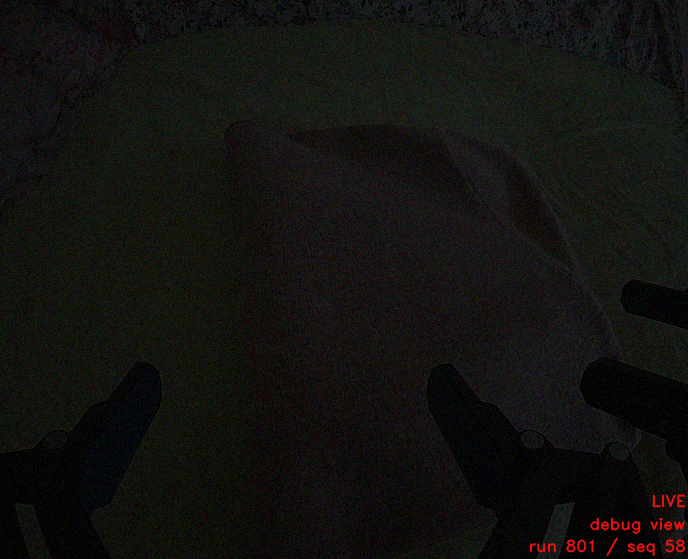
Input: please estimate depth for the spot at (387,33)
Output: 422 millimeters
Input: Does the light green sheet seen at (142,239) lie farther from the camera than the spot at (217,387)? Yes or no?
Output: yes
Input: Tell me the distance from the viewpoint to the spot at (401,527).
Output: 125 millimeters
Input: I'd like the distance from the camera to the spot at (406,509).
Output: 129 millimeters
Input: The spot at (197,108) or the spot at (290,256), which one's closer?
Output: the spot at (290,256)
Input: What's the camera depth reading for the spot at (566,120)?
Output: 380 millimeters
